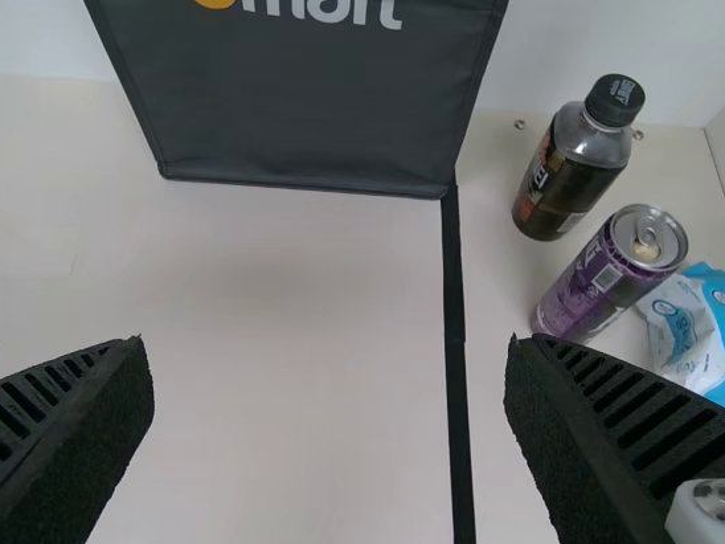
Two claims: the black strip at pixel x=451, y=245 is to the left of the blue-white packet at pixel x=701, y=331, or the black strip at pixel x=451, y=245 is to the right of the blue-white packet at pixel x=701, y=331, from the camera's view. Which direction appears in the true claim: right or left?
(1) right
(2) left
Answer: (2)
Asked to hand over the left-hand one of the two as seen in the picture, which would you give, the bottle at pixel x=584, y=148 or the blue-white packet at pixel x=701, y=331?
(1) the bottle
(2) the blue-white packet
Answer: (1)
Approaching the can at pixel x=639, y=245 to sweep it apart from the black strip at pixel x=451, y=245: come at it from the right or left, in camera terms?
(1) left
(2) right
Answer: (1)
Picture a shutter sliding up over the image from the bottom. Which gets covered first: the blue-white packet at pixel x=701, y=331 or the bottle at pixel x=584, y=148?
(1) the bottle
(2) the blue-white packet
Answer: (2)
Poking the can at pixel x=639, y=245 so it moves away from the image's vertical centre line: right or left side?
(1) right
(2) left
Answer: (2)
